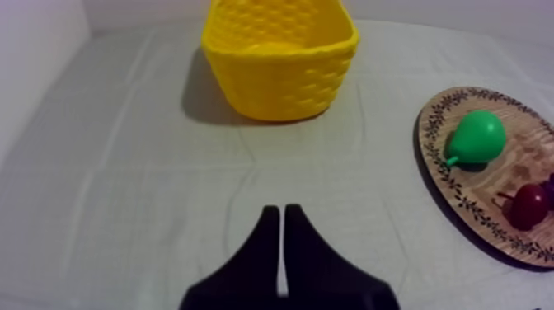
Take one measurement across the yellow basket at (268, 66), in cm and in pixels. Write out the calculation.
True span ≈ 16.8 cm
Edge pixels: (208, 60), (349, 60)
Apparent span = 349 − 208 = 141 px
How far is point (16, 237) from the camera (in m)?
0.30
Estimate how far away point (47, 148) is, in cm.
41.0
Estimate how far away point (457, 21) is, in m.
0.64
